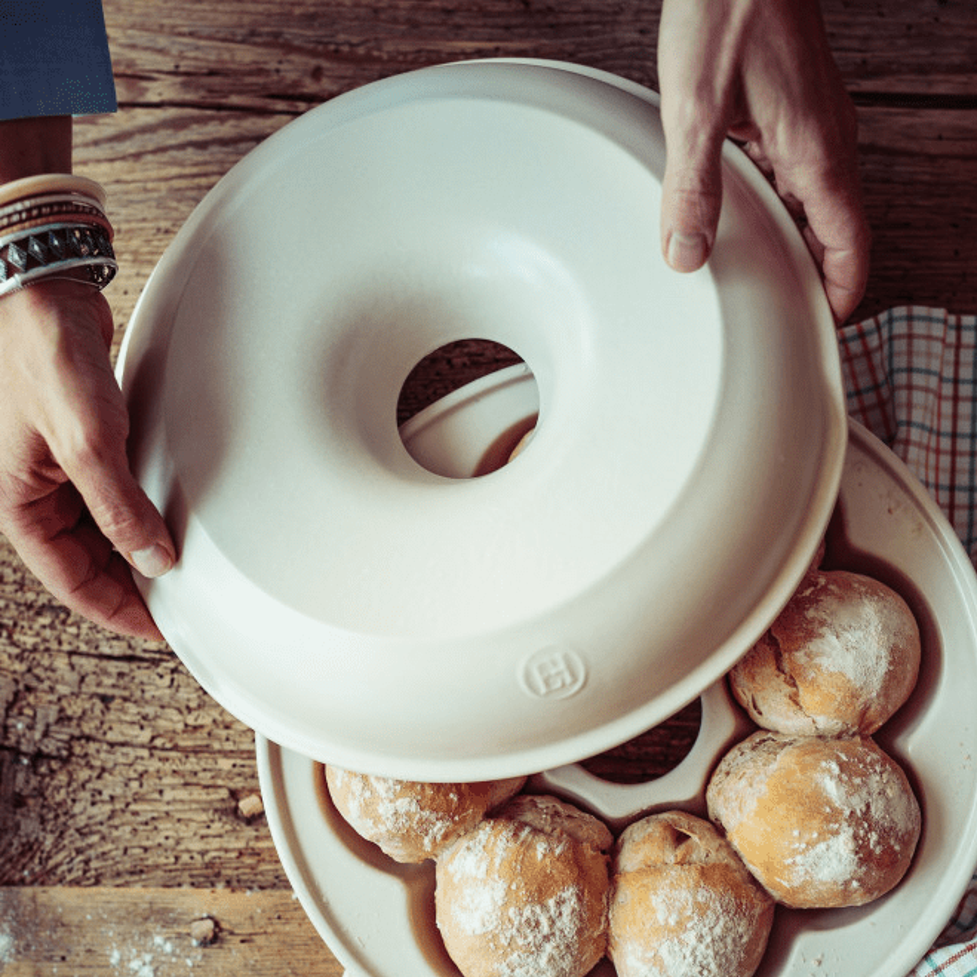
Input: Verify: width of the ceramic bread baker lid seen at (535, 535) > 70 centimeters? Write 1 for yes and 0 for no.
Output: 0
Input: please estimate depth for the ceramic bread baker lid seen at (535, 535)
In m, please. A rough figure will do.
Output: Its depth is about 0.55 meters.
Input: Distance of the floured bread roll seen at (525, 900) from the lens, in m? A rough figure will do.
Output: Estimated at 0.63 meters.
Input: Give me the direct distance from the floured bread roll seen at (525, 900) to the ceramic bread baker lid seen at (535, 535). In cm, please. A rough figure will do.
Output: About 18 centimeters, straight-line.
